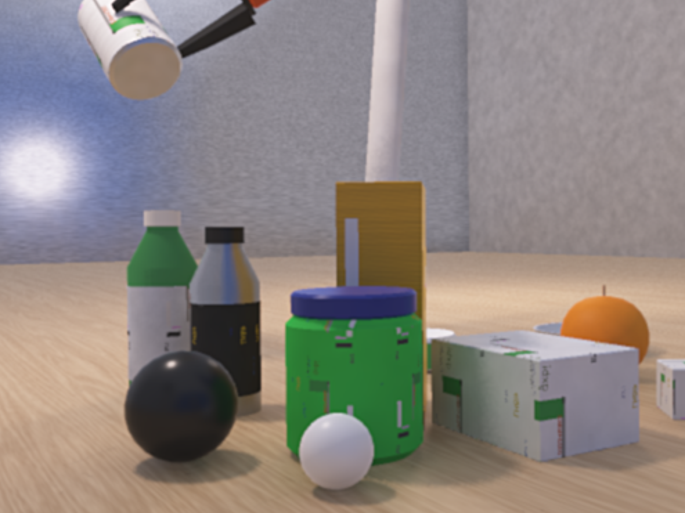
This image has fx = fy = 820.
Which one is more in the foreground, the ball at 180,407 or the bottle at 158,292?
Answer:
The ball.
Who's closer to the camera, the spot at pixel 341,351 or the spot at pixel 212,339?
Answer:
The spot at pixel 341,351.
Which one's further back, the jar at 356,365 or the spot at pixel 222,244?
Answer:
The spot at pixel 222,244.
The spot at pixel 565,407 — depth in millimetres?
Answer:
490 mm.
